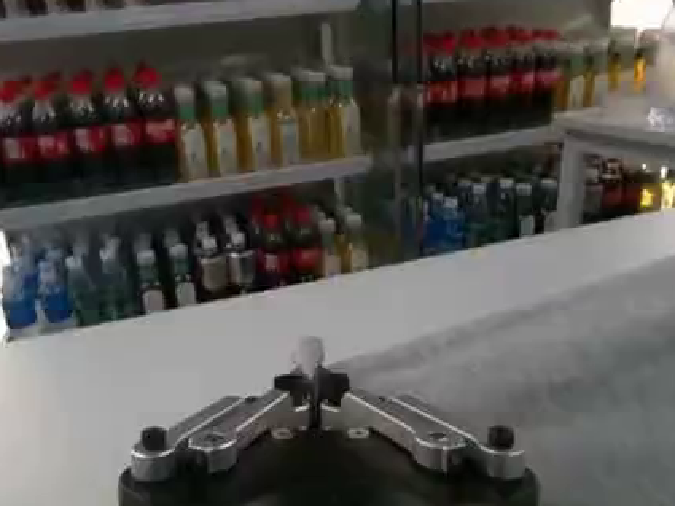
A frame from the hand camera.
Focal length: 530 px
true distance pixel (532, 128) to pixel (105, 242)	107.9 cm
depth of pixel (174, 155)	111.2 cm
pixel (432, 132) distance to camera	131.6 cm
camera range to pixel (105, 242)	117.4 cm
